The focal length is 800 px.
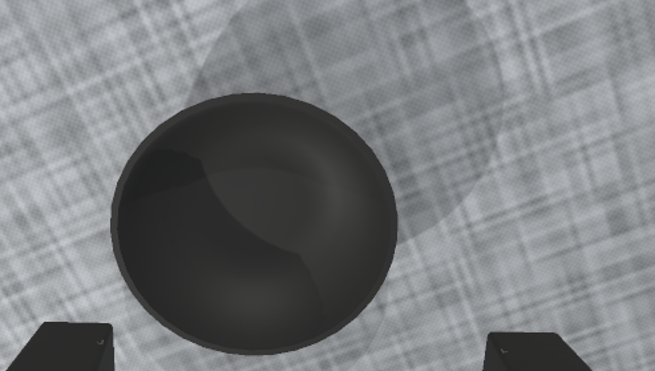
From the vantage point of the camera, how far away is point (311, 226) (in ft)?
1.213

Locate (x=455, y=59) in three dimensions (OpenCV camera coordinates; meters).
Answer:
(0.054, -0.053, 0.351)

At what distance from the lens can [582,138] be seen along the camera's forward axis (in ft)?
1.208

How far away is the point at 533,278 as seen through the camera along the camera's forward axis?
392 millimetres

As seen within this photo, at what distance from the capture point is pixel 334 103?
35.4 centimetres

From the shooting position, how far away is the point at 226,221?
1.200 feet

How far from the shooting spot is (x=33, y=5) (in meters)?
0.329

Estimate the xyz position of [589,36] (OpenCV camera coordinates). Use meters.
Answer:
(0.109, -0.062, 0.352)

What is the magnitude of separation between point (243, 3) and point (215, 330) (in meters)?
0.144

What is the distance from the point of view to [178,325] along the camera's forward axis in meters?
0.350

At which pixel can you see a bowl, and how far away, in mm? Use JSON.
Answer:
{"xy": [254, 224], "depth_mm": 367}

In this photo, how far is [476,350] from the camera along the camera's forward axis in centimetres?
40.5

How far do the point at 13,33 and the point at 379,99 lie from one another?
15.8 centimetres
